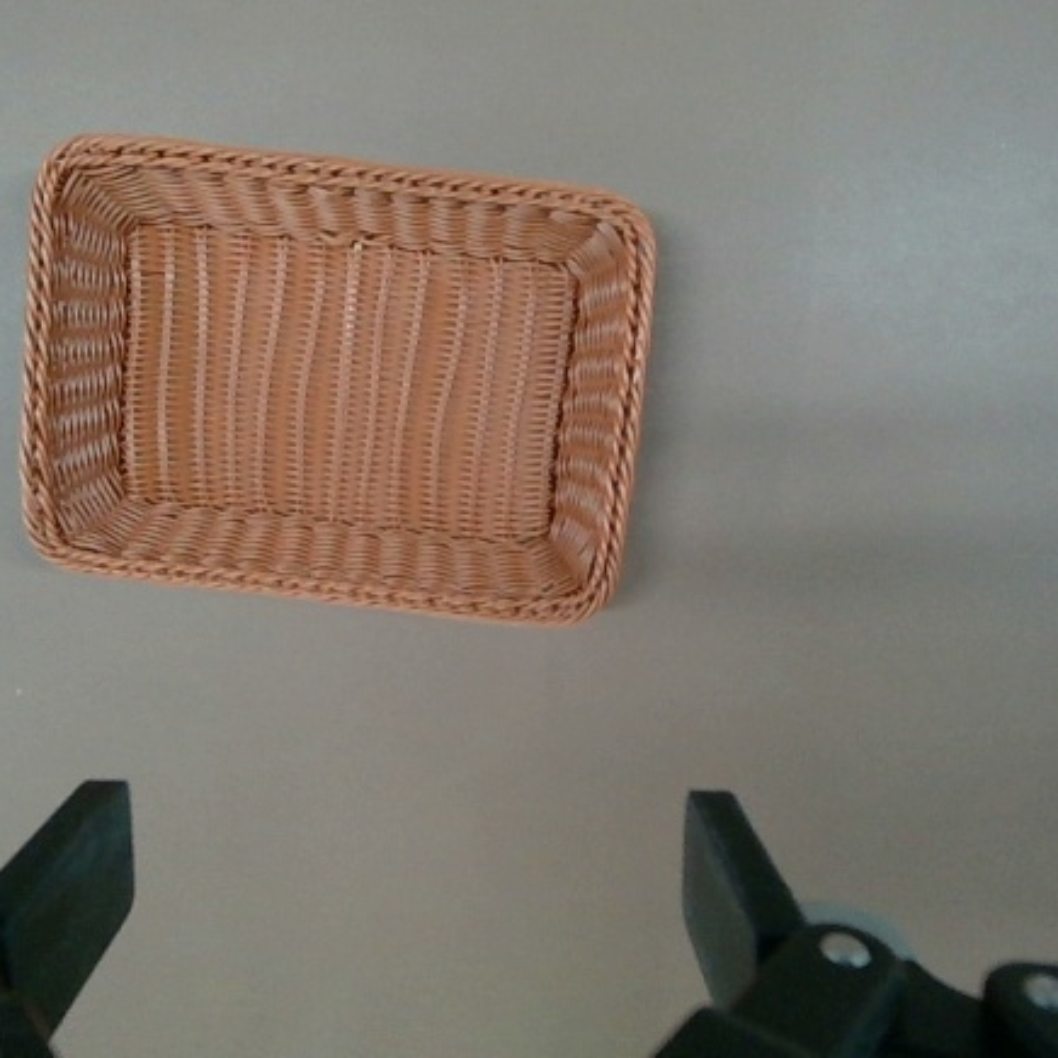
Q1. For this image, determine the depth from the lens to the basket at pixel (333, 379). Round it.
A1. 58 centimeters

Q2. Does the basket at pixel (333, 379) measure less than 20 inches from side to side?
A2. yes

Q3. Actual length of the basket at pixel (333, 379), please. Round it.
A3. 35 centimeters

